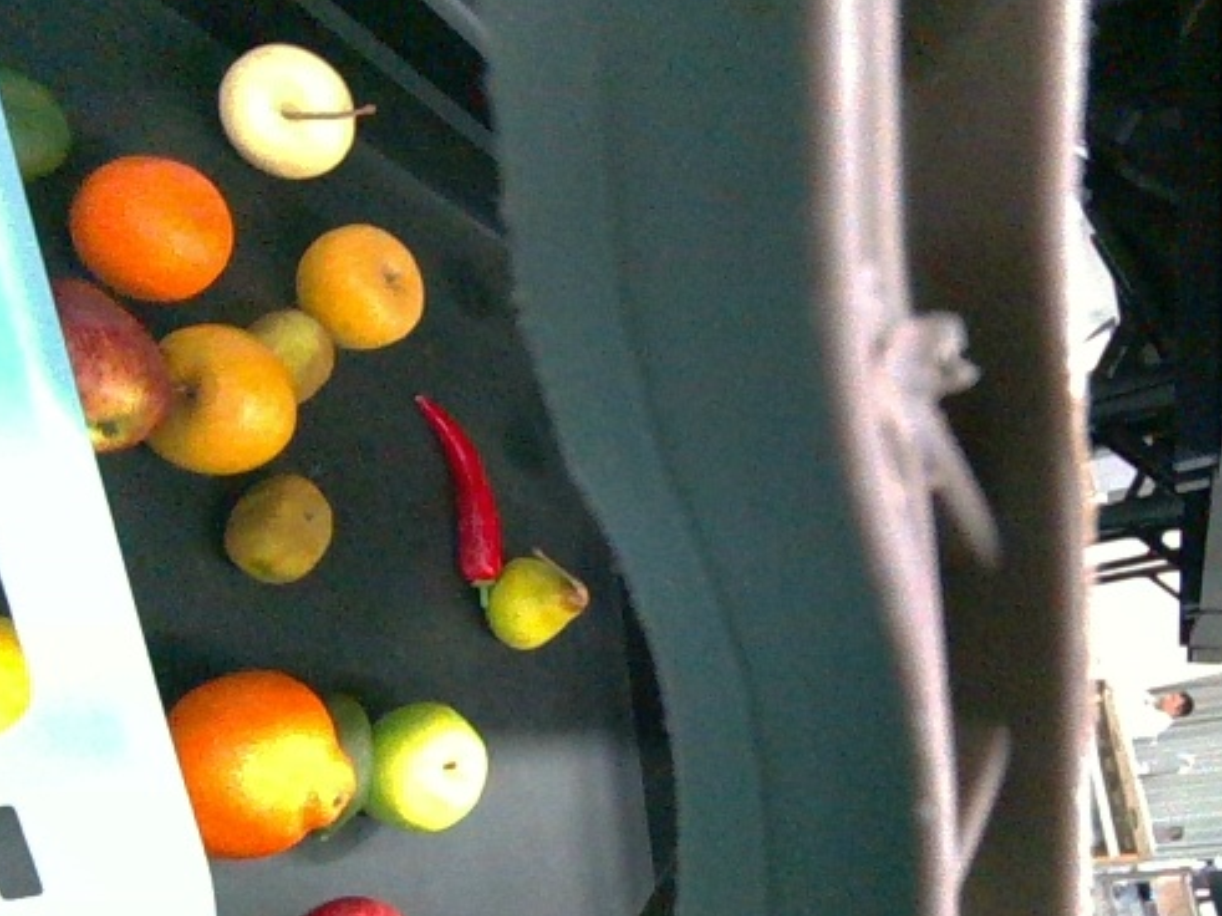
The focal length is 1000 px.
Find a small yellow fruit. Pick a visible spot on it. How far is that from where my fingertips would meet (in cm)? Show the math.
Where the fingertips would meet: pixel (787, 776), depth ≈ 10.2 cm
Small yellow fruit: pixel (533, 601), depth ≈ 75.4 cm
Ahead = object depth − fingertip depth = 75.4 − 10.2 = 65.2 cm
Right of the fingertips ≈ -13.5 cm
Down from the fingertips ≈ 0.4 cm
Distance = √(ahead² + right² + down²) = √(65.2² + (-13.5)² + 0.4²) = 66.6 cm
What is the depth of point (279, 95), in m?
0.608
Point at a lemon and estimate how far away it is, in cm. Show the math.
Pixel: (279, 526)
Edge pixels: (251, 573), (310, 484)
Size in pixels = √((310 − 251)² + (573 − 484)²) = 107 px
Actual size ≈ 6.0 cm
Depth = focal length × actual size ÷ size in pixels = 1000 × 6.0 ÷ 107 = 56.1 cm
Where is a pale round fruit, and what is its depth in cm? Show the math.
Pixel: (307, 347)
Edge pixels: (276, 311), (322, 382)
Size in pixels = √((322 − 276)² + (382 − 311)²) = 85 px
Actual size ≈ 4.9 cm
Depth = focal length × actual size ÷ size in pixels = 1000 × 4.9 ÷ 85 = 57.6 cm
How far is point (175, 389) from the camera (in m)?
0.493
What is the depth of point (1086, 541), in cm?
6.7
